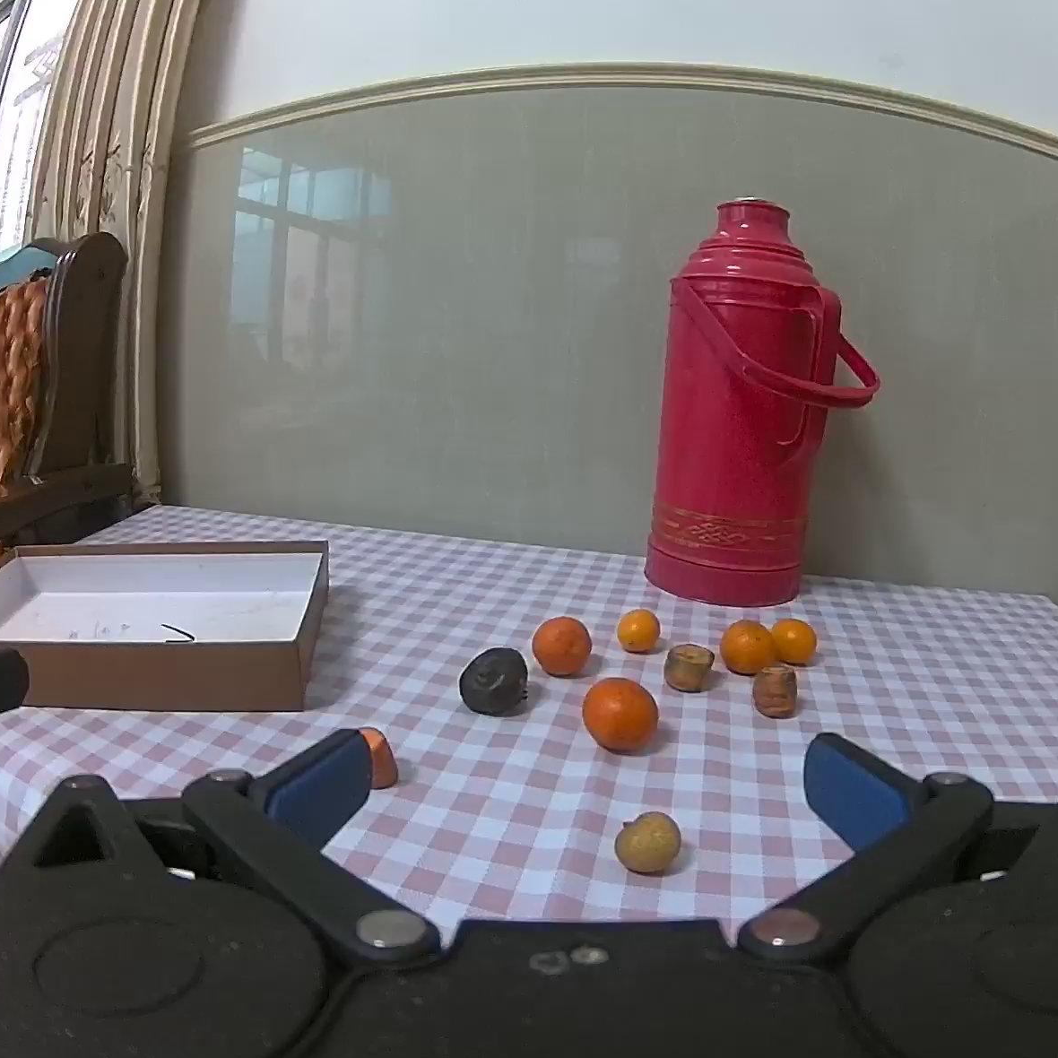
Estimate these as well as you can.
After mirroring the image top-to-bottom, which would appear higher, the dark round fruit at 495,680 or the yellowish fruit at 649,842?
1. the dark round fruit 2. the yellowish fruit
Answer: 2
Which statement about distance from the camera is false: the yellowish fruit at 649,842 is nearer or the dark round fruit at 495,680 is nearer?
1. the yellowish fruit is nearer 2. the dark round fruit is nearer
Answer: 2
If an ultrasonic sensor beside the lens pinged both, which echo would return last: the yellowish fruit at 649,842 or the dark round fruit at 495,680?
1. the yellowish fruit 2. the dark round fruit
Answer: 2
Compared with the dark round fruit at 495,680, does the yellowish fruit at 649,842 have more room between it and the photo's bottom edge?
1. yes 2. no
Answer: 2
